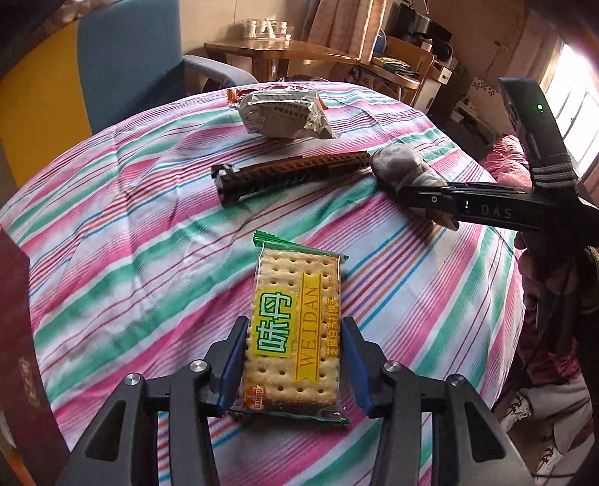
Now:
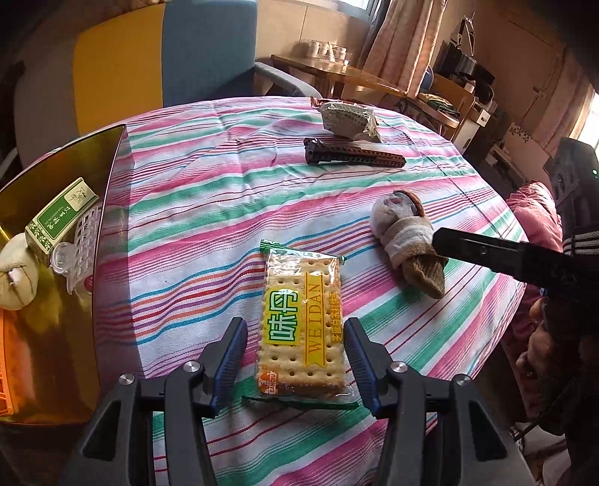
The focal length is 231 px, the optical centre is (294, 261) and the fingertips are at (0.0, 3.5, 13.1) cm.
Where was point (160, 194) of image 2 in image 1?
[52, 315]
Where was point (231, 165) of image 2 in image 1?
[118, 245]
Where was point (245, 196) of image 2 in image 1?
[135, 304]
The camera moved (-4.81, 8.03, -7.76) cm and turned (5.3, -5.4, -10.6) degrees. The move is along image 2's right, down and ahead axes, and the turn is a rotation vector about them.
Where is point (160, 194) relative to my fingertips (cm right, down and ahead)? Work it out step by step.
Same point in image 1: (52, 315)
Lens distortion: too large to triangulate
Estimated depth ≈ 18.7 cm
Right of the camera ≈ -12.8 cm
Down from the camera ≈ -6.4 cm
Offset = (right, down, depth) − fingertips = (-12.8, -6.4, 18.7) − (0.0, 3.5, 13.1) = (-12.8, -9.9, 5.6) cm
Is that point where the fingertips would close? no
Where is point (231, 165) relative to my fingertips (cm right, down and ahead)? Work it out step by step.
Same point in image 1: (118, 245)
Lens distortion: too large to triangulate
Estimated depth ≈ 22.6 cm
Right of the camera ≈ -6.7 cm
Down from the camera ≈ -10.3 cm
Offset = (right, down, depth) − fingertips = (-6.7, -10.3, 22.6) − (0.0, 3.5, 13.1) = (-6.7, -13.8, 9.5) cm
Is that point where the fingertips would close? no
